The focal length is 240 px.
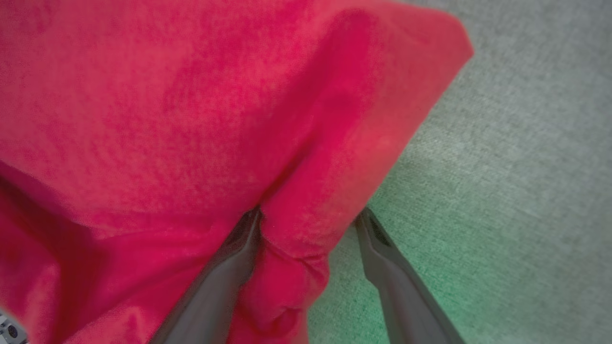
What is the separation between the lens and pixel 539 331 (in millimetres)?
88

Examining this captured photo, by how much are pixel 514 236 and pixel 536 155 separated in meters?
0.030

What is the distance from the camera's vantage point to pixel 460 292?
89 mm

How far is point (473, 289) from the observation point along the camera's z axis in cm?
8.8

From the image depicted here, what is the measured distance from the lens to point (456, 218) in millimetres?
85

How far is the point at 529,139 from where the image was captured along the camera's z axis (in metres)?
0.079

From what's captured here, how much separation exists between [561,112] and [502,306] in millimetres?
74

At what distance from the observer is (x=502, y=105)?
79 mm

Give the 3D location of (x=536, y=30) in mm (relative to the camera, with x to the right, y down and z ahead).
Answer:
(80, -49, 76)

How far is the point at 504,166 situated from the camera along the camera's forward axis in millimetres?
81

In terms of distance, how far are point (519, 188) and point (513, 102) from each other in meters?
0.030

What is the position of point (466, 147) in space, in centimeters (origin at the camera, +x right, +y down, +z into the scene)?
(5.7, -0.9, 8.1)

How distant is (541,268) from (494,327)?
0.096 ft

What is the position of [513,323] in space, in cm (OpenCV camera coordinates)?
(8.2, 6.0, 8.8)

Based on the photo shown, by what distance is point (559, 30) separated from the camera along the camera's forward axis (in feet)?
0.247

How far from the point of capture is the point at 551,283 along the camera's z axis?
0.085m
